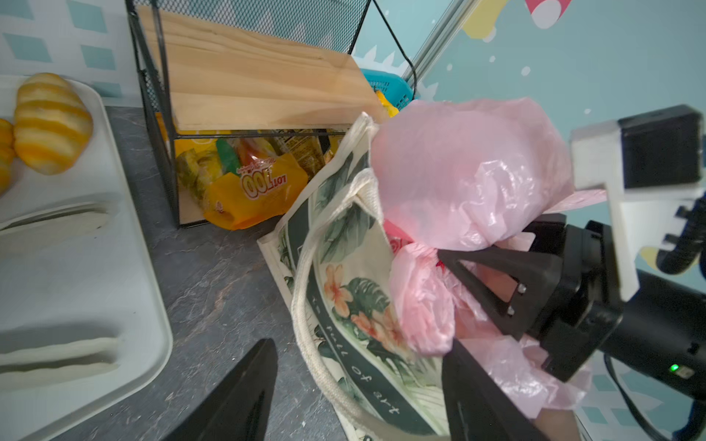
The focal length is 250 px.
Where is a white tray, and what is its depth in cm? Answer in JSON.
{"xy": [96, 305], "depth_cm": 24.9}
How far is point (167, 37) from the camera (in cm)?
24.5
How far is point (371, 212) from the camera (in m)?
0.16
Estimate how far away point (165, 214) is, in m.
0.32
